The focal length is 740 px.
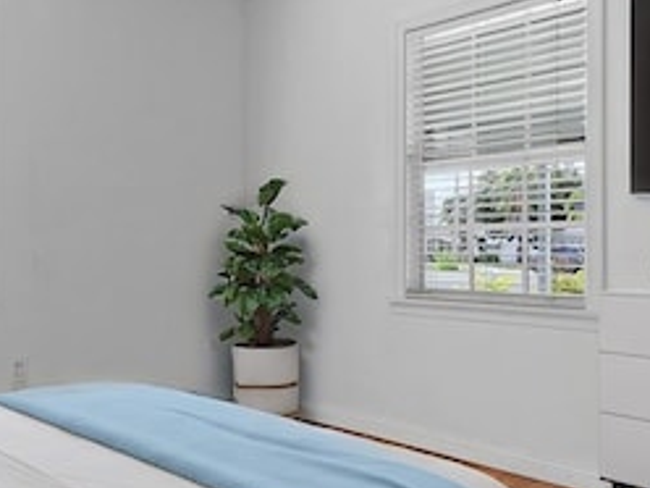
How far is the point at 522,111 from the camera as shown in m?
3.78

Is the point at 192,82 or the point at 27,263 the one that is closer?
the point at 27,263

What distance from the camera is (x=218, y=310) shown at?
476 cm

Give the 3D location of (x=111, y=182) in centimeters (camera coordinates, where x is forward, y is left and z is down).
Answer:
(412, 124, -36)

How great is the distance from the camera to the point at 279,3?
4746 millimetres

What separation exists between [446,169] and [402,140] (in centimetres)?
28

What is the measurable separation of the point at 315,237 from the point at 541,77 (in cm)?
156

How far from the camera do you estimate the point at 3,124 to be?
3636 millimetres

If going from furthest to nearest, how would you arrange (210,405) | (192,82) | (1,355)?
1. (192,82)
2. (1,355)
3. (210,405)

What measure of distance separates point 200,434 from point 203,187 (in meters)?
2.97

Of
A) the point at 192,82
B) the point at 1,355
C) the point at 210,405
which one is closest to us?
the point at 210,405

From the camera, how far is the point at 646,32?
3.32 meters

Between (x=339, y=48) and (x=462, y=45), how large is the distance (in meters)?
0.76

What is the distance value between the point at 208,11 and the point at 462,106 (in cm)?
178

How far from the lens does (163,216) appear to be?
14.5 feet

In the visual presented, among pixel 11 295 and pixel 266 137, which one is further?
pixel 266 137

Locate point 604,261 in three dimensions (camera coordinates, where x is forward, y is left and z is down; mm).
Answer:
(3456, -1154, 72)

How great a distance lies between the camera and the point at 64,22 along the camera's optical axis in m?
3.89

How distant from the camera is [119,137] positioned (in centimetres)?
416

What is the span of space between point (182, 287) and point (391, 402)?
1402mm

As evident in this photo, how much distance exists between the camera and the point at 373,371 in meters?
4.28

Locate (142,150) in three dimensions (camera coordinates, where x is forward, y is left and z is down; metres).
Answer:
(4.29, 1.10, -0.55)
